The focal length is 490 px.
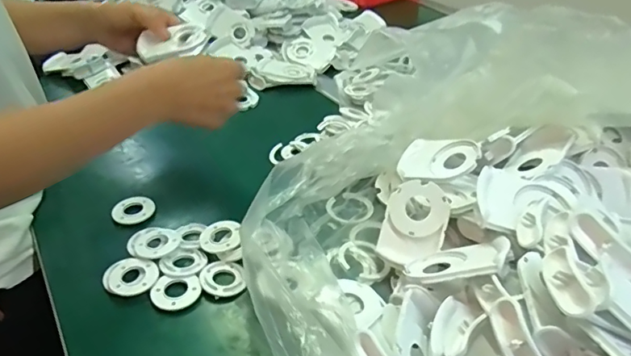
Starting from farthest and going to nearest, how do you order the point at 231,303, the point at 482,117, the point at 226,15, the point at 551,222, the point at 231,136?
the point at 226,15
the point at 231,136
the point at 482,117
the point at 231,303
the point at 551,222

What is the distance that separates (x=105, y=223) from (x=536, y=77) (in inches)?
19.33

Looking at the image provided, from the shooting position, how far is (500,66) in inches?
20.94

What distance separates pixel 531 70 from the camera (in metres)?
0.536

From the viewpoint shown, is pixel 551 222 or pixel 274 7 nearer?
pixel 551 222

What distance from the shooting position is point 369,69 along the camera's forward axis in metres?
0.771

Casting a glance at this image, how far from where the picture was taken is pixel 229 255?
1.542ft

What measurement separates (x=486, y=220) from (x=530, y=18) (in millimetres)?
226

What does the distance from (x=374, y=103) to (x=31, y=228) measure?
0.446 meters

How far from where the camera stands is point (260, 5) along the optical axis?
3.014 ft

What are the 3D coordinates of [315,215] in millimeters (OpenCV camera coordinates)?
(-1, 42, 539)

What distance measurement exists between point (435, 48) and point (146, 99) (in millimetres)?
399

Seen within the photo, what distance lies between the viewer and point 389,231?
0.463 metres

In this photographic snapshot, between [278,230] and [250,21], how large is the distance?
1.729 ft

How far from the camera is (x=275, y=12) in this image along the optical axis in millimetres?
919

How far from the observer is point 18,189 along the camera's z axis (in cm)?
37.3

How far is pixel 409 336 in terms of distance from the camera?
0.355 m

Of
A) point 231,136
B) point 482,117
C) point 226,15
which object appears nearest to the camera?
point 482,117

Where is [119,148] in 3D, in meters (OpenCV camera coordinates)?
(-0.256, -0.038, 0.627)

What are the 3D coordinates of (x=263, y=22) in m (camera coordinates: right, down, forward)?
(-0.096, -0.285, 0.899)

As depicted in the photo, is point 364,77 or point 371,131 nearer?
point 371,131

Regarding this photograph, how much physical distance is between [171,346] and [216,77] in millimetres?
249

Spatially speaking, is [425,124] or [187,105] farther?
[425,124]
